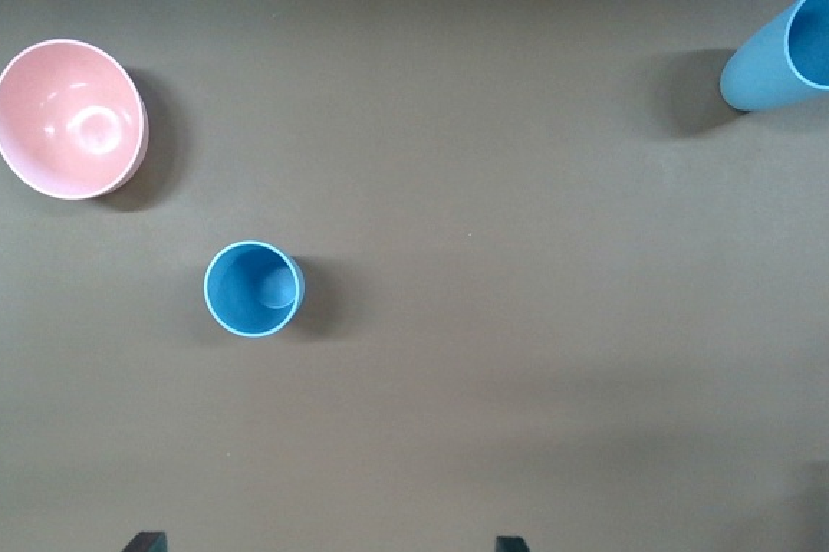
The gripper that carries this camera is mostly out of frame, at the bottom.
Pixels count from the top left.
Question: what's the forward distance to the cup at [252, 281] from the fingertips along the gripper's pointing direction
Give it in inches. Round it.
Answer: 16 in

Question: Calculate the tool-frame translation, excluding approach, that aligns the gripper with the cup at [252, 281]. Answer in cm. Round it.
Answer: 10 cm to the left and 8 cm up

